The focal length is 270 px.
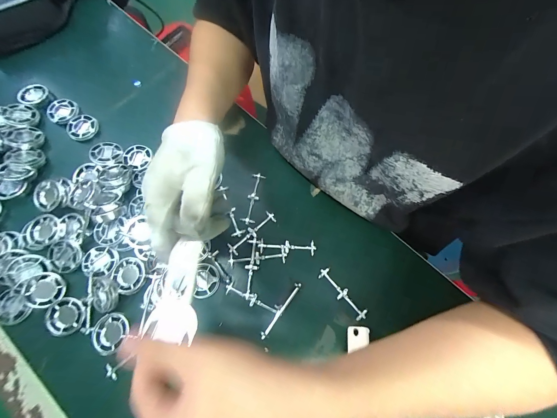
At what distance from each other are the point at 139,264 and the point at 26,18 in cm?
51.5

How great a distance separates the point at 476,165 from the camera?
19.2cm

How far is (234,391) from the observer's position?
0.17 m

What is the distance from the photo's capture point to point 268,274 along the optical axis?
0.33m

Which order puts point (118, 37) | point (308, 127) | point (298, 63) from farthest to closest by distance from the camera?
point (118, 37), point (308, 127), point (298, 63)

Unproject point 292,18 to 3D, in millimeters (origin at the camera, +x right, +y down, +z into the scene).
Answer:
(12, -156, 220)

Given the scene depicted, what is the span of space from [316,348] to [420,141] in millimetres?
240

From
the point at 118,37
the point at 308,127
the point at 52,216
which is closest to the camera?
the point at 308,127

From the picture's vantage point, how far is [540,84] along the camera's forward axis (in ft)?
0.46

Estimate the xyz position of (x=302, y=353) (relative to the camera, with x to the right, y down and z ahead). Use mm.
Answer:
(28, 162, 301)

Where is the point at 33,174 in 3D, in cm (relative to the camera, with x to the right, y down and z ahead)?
(-32.1, -4.6, 35.3)

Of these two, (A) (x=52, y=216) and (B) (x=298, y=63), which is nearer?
(B) (x=298, y=63)

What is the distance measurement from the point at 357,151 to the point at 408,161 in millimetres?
71

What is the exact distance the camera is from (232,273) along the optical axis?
323mm

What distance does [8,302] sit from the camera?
30.3 centimetres

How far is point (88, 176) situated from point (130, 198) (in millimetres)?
76

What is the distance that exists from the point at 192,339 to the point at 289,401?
83 mm

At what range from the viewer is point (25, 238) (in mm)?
325

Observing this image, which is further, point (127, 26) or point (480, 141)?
point (127, 26)

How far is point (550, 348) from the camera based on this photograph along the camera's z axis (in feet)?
0.62

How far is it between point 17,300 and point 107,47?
0.46 m

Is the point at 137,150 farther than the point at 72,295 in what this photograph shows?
Yes

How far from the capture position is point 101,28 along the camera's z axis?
50.6 centimetres
